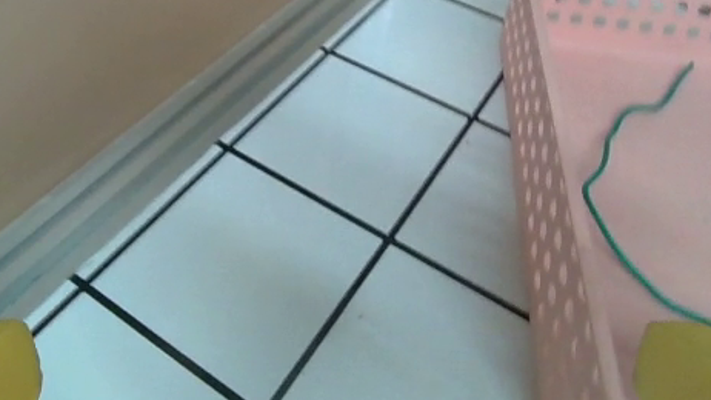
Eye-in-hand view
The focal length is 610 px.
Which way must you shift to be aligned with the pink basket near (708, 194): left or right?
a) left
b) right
b) right
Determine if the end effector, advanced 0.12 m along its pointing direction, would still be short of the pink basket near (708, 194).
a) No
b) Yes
b) Yes
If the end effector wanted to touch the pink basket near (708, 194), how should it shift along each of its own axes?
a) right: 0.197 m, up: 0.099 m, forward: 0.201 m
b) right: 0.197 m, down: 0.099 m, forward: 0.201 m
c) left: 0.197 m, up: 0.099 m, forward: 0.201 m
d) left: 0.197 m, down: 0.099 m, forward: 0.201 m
b) right: 0.197 m, down: 0.099 m, forward: 0.201 m
